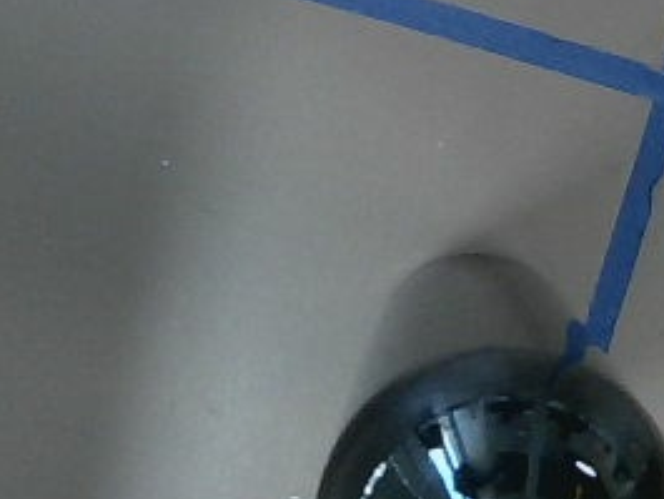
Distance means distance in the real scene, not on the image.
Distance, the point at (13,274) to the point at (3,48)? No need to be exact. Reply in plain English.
In the real scene, the point at (13,274) and the point at (3,48) are separated by 7 cm, point to point.
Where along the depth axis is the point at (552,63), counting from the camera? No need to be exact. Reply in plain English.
The distance from the camera to the point at (552,63) is 35 cm.
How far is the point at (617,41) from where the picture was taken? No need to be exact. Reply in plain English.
The point at (617,41) has a depth from the camera of 35 cm.
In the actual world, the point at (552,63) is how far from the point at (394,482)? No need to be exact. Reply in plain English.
Measured point to point, the point at (552,63) and the point at (394,482) are 18 cm apart.
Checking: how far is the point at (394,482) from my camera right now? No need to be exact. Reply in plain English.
The depth at the point at (394,482) is 20 cm.
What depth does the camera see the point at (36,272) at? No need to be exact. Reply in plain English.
The point at (36,272) sits 38 cm from the camera.
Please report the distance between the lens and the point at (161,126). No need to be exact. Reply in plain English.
In camera coordinates, the point at (161,126) has a depth of 36 cm.
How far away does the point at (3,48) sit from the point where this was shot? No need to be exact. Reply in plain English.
The point at (3,48) lies at roughly 37 cm from the camera.
